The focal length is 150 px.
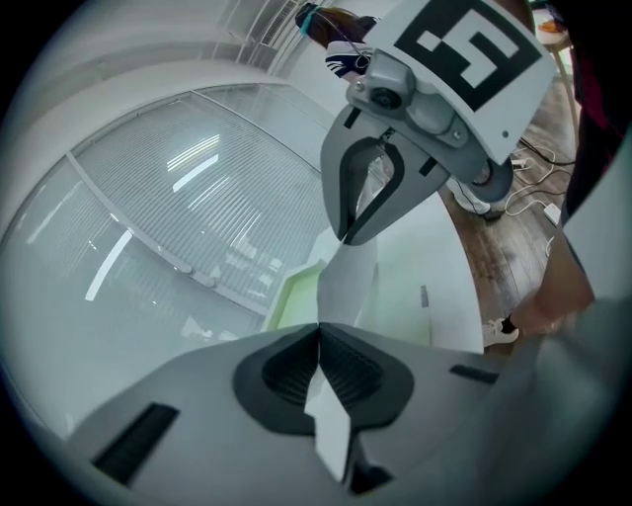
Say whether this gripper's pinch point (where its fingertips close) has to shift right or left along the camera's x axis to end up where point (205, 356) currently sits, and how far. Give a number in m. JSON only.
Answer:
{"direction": "left", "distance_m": 0.055}

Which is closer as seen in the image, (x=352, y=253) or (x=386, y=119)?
(x=386, y=119)

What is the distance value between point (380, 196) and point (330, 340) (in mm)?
113

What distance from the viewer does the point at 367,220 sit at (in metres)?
0.122

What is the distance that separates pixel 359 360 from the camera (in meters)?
0.061

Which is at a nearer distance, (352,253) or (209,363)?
(209,363)

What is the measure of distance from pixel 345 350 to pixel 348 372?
1.3 centimetres

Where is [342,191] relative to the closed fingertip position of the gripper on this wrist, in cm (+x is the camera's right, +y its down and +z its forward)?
(1.1, -10.6, 1.2)

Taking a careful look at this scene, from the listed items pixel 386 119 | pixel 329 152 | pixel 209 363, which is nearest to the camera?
pixel 209 363

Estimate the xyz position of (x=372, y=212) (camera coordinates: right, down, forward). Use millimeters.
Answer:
(43, -33, 118)

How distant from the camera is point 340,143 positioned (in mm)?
102

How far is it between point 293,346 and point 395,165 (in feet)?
0.452

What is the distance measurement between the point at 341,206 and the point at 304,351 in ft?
0.378

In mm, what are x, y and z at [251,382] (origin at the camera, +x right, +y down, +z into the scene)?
(-23, 43, 37)

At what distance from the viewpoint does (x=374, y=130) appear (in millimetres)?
87

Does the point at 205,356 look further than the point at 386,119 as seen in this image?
No

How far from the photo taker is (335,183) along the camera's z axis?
0.120m

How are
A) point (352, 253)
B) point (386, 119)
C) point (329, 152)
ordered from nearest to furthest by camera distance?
1. point (386, 119)
2. point (329, 152)
3. point (352, 253)

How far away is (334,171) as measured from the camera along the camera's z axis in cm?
11.6

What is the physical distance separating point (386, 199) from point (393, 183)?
0.013 metres

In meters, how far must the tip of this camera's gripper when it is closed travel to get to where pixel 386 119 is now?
0.154

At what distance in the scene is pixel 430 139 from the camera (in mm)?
72

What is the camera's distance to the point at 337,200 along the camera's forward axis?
0.413ft

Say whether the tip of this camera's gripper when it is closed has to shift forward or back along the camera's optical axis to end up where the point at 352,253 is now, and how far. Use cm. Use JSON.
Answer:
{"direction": "forward", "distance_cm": 4.6}

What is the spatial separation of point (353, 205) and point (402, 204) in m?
0.046

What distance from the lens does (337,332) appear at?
0.091 metres

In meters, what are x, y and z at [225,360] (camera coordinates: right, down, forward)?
(-0.038, 0.043, 0.046)
